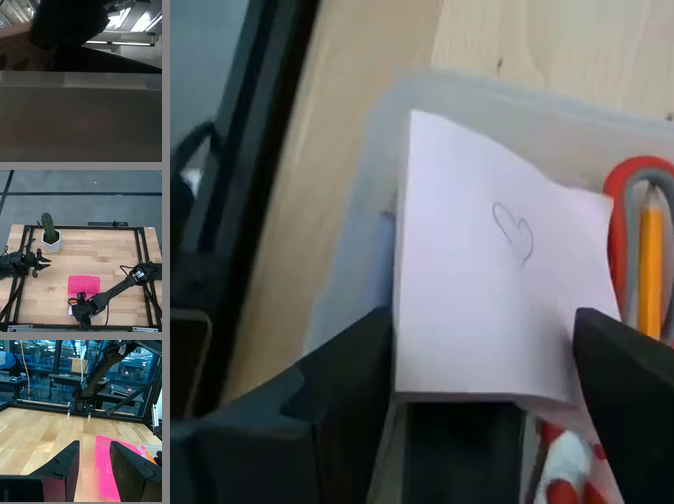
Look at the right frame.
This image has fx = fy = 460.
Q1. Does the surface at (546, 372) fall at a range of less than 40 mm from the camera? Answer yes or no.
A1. No.

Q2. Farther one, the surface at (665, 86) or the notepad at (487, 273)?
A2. The farther one is the surface at (665, 86).

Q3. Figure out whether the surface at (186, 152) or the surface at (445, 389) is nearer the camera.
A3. Closer: the surface at (445, 389)

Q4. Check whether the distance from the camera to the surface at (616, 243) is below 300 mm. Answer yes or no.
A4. Yes.

